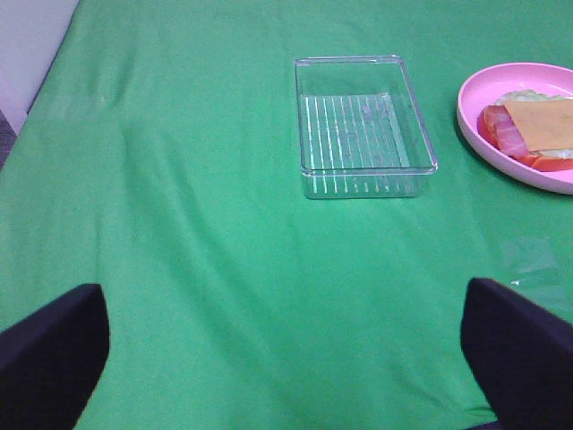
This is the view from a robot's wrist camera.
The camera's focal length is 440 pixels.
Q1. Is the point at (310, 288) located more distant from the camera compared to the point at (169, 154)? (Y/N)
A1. N

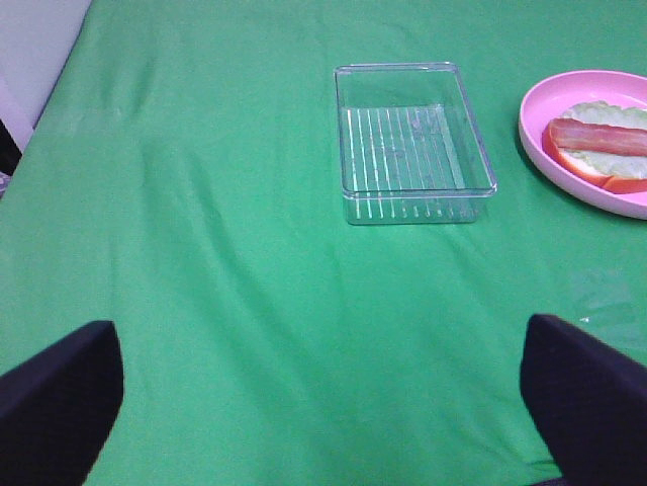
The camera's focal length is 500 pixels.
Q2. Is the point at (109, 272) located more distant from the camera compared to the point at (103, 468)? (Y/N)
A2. Y

